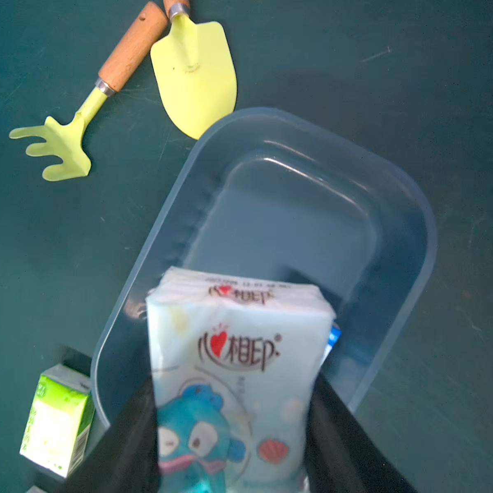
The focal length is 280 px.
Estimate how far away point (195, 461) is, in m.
0.077
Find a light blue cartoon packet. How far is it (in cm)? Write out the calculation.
Position in the image: (238, 332)
Opposite edges: (153, 380), (314, 380)
Apparent size = 314 - 153 = 161 px
Actual size: about 4.4 cm
Distance = focal length * actual size / apparent size = 280 * 4.4 / 161 = 7.7 cm
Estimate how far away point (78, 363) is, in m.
0.273
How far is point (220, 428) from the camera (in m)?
0.076
